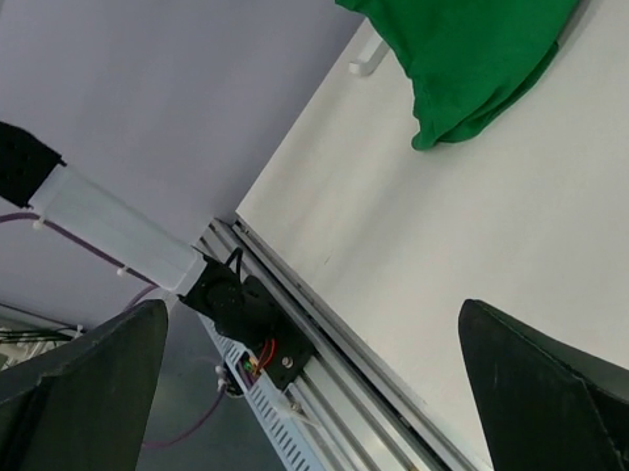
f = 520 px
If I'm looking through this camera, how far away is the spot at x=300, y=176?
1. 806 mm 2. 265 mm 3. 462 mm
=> 1. 806 mm
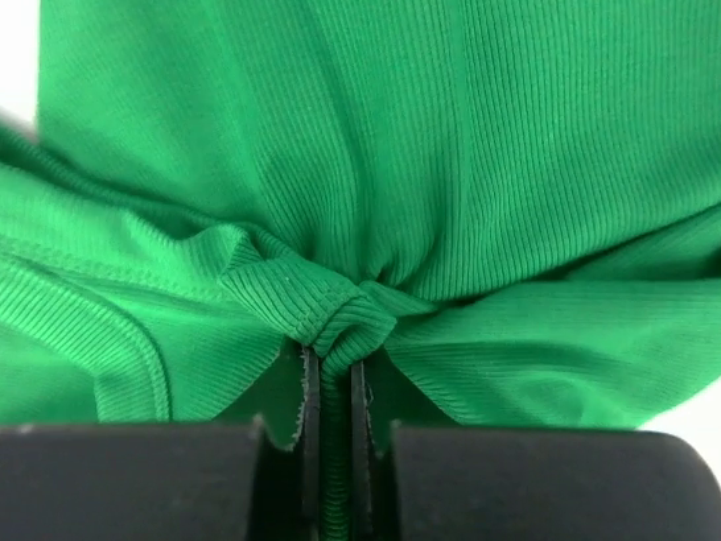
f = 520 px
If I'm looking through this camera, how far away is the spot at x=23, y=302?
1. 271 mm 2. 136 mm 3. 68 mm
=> 2. 136 mm
